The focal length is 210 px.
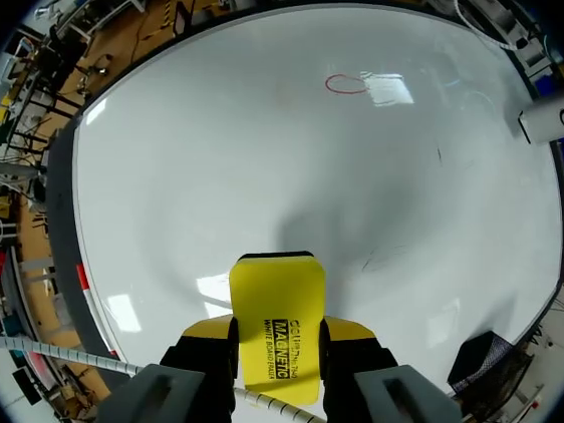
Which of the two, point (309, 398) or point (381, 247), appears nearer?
point (309, 398)

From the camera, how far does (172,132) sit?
185 mm

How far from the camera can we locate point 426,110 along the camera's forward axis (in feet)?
0.540

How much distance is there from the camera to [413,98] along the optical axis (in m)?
0.166

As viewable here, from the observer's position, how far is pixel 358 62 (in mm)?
172

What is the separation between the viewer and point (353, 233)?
0.167 metres

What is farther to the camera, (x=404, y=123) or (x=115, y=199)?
(x=115, y=199)

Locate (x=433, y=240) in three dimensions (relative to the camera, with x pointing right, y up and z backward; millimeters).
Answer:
(141, -24, -160)

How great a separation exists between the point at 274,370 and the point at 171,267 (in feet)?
0.464

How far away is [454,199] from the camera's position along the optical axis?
159 mm

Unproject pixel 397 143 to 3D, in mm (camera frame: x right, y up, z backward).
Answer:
(106, 64, -166)

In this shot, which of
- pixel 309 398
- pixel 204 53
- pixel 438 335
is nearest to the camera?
pixel 309 398

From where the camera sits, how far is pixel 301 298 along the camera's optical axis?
9.3 centimetres

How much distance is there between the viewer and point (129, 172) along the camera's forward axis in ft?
0.617

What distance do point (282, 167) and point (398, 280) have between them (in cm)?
14.3

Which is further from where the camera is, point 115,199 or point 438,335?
point 115,199

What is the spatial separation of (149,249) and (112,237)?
6.3cm

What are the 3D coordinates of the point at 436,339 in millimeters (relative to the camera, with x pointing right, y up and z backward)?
(171, -135, -153)

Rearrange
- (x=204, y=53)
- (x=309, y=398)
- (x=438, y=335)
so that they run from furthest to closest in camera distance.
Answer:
(x=204, y=53), (x=438, y=335), (x=309, y=398)

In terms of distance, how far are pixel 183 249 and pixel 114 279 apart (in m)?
0.118

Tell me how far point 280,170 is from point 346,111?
0.083 metres

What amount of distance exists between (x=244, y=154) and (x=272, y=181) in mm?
35

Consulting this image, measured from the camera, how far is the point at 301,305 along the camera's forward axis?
9.2 cm
